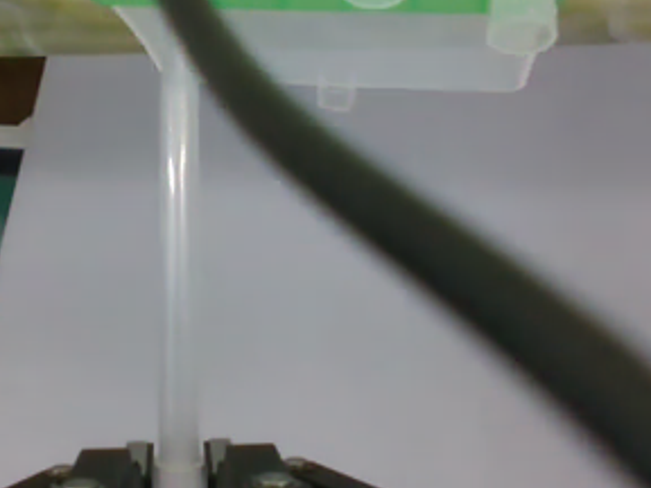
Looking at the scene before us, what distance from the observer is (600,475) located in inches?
23.20

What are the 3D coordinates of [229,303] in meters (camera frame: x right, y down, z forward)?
(-0.060, 0.038, 0.645)

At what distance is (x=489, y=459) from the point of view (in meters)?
0.598

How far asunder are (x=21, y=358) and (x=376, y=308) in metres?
0.229

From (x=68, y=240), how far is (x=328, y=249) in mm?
177

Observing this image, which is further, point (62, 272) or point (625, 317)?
point (62, 272)

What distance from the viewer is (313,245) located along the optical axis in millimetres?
654

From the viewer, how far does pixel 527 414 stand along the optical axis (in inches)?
23.84

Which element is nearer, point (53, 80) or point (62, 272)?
point (62, 272)

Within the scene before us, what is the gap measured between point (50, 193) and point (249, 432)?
22.2 cm

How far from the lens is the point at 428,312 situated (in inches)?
24.94

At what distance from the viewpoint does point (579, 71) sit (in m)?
0.675

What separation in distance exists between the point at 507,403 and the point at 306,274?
140mm

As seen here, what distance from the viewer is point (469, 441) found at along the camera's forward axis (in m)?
0.602

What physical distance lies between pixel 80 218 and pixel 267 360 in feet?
0.550

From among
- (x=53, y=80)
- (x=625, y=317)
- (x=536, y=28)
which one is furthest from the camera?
(x=53, y=80)

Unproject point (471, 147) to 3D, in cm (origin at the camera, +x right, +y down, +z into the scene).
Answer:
(9.2, -6.1, 66.1)

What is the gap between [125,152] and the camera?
0.698 m

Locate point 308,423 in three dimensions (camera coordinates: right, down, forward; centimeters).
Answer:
(-1.1, 10.6, 61.4)

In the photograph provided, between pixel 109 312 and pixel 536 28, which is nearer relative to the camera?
pixel 536 28

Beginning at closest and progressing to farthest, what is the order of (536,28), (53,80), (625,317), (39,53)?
(536,28) < (39,53) < (625,317) < (53,80)

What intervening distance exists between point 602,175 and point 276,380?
235 mm

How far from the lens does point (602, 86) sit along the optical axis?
671 mm
